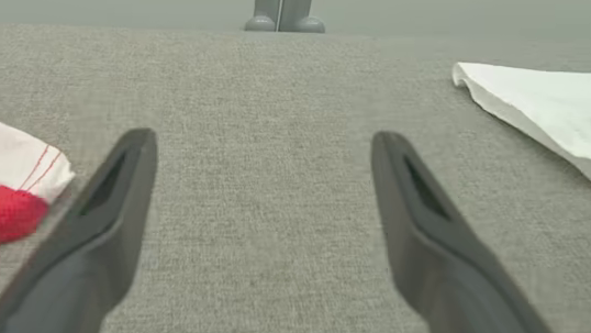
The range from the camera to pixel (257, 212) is 22.2 cm.
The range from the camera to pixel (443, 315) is 7.9 cm.
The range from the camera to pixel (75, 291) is 7.1 cm.
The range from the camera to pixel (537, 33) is 75.4 cm.
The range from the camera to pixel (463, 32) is 73.4 cm.
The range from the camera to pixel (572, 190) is 26.4 cm.
